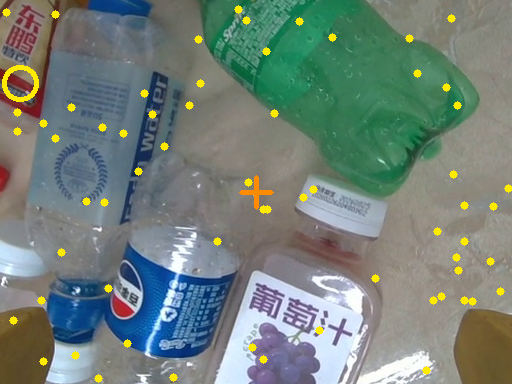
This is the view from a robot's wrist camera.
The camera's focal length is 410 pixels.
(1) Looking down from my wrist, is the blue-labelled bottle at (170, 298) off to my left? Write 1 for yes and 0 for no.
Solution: 1
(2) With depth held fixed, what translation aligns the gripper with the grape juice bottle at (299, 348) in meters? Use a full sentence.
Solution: Getting the TCP in line with the grape juice bottle at (299, 348) takes 0.021 m right and 0.077 m down.
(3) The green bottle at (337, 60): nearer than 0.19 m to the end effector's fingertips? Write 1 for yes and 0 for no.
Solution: 1
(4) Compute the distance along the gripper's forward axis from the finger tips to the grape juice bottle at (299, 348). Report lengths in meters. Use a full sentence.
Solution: Looking down the gripper's axis, the fingertips are behind the grape juice bottle at (299, 348) by 0.061 m.
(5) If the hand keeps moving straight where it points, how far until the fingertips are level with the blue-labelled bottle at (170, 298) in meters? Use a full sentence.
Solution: The along-axis distance from the fingertips to the blue-labelled bottle at (170, 298) works out to 0.067 m.
